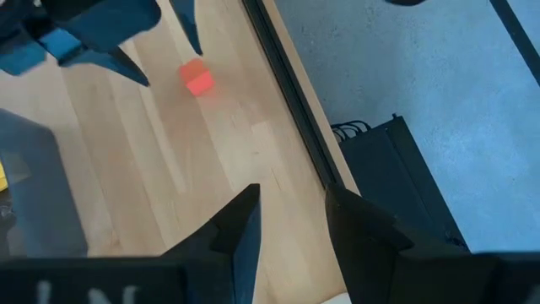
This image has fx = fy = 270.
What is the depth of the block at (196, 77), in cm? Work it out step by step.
Physical size: about 3.9 cm
Opposite edges: (187, 63), (205, 90)
Size in pixels = sqrt((205 - 187)^2 + (90 - 63)^2) = 32 px
Depth = focal length * physical size / size in pixels = 270 * 3.9 / 32 = 32.9 cm
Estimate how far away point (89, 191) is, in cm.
31.8
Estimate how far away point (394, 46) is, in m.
1.086
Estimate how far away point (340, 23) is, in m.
1.078
